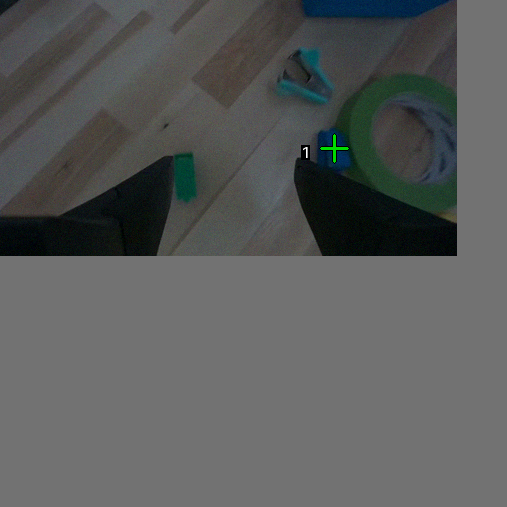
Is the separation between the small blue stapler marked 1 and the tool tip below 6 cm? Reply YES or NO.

NO

